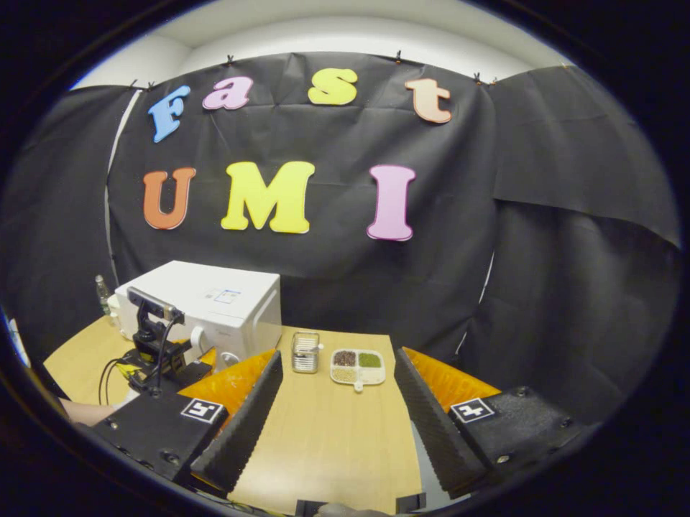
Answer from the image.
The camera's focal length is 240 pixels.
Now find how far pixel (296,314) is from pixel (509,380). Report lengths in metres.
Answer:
I get 0.912 m.
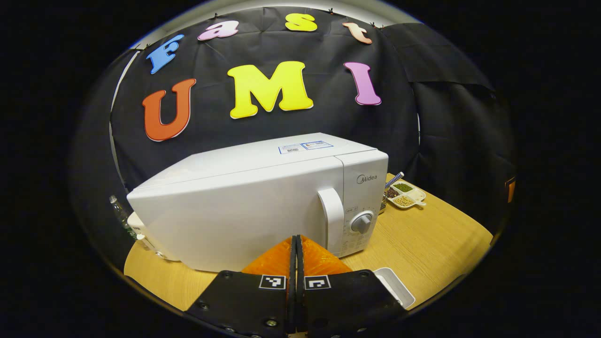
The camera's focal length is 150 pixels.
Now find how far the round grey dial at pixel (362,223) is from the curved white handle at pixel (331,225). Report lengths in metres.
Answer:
I get 0.078 m.
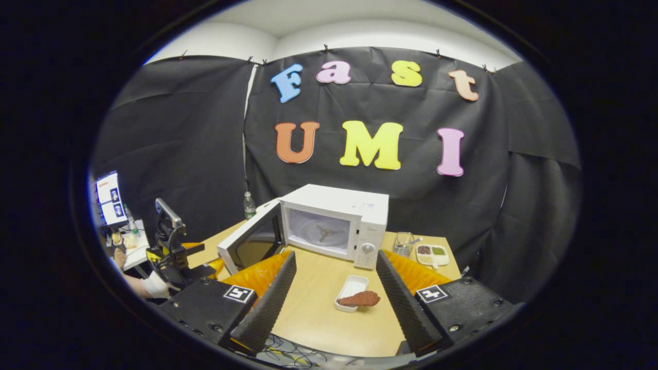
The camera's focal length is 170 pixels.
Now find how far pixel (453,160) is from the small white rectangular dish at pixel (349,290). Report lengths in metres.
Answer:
I get 0.907 m.
